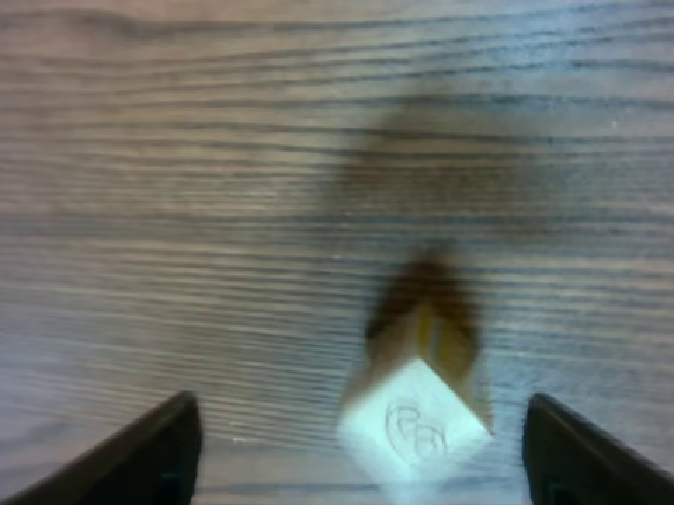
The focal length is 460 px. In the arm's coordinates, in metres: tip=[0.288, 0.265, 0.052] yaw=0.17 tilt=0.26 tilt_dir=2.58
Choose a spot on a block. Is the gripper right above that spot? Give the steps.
Block: at (414, 429)
Spot straight below the gripper: (383, 348)
Offset right in the picture ≈ 0.011 m
Offset up in the picture ≈ -0.015 m
Picture right, in the arm's axes = (cos(yaw), sin(yaw)) = (cos(0.17), sin(0.17)) = (0.986, 0.169)
Picture up, in the arm's axes = (-sin(yaw), cos(yaw)) = (-0.169, 0.986)
Move = offset right · picture right + offset up · picture up = 0.011 · (0.986, 0.169) + (-0.015) · (-0.169, 0.986) = (0.013, -0.013) m
Goal = tip + move = (0.288, 0.265) + (0.013, -0.013) = (0.301, 0.252) m
Length of the move = √(0.013² + (-0.013)²) = 0.018 m
Lined up (within 0.02 m)? 0.018 < 0.02, so yes
